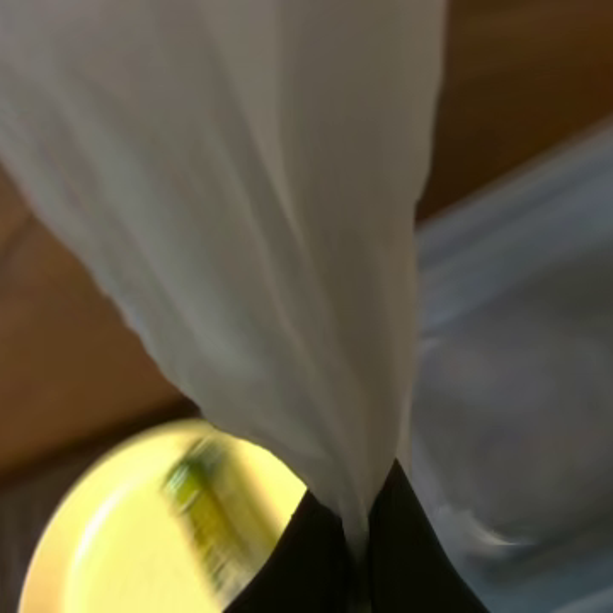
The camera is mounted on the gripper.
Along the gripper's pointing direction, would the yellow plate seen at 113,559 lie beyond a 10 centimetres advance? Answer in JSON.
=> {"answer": true}
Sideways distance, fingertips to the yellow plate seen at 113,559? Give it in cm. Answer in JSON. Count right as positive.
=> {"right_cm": -12.3}
